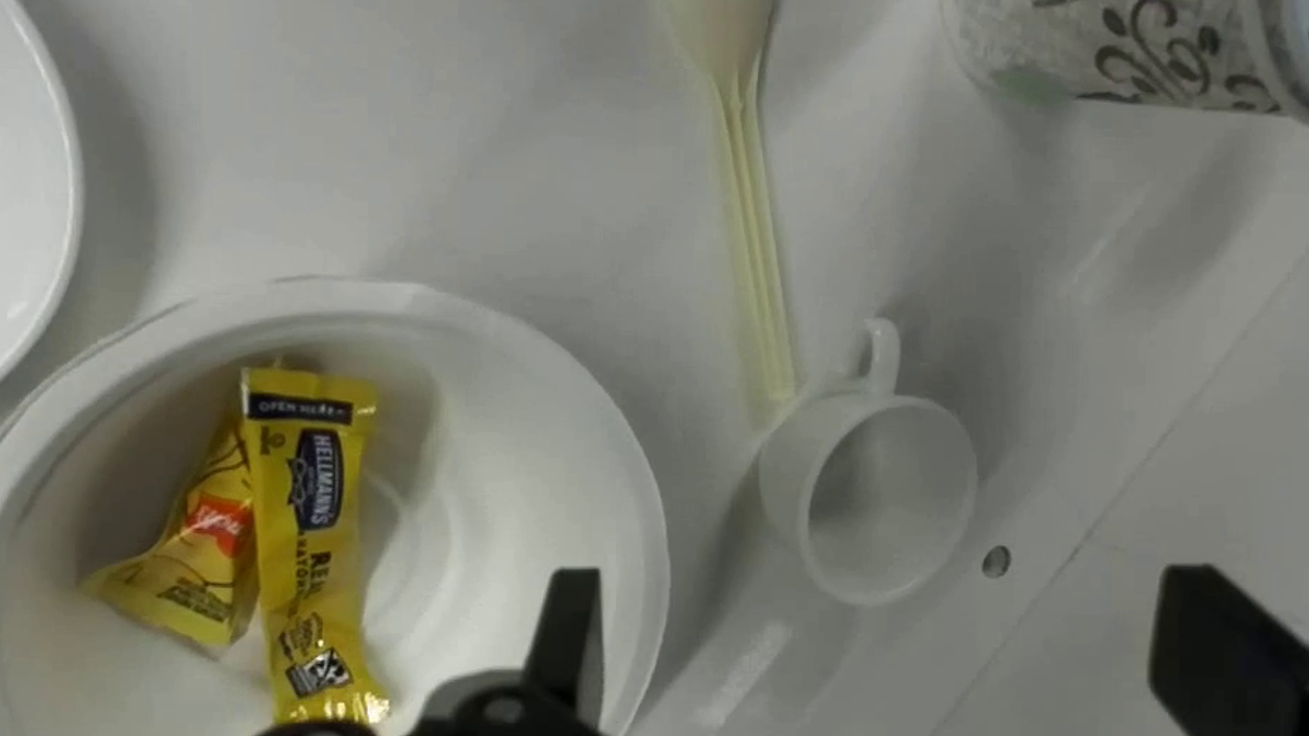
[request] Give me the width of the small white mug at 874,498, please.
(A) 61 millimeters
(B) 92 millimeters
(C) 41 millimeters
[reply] (A)
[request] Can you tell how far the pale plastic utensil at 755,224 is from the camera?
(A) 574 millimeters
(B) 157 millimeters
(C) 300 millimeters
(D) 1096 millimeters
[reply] (C)
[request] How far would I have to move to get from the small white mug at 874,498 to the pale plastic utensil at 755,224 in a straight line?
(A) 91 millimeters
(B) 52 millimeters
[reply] (A)
